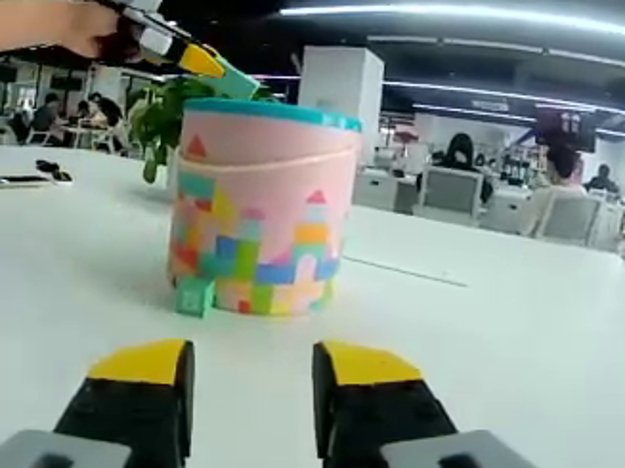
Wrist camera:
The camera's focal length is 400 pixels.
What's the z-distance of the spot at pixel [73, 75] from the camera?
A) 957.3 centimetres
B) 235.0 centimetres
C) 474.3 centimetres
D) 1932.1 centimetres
C
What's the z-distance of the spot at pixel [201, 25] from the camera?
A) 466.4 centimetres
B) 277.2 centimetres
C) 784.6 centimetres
A
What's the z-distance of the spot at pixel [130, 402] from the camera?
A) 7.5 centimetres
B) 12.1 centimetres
A
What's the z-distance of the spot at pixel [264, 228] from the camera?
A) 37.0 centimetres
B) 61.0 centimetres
A
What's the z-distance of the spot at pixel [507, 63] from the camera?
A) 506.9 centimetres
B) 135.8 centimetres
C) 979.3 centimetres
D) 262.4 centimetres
A
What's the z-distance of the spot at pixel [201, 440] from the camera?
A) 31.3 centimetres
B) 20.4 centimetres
B
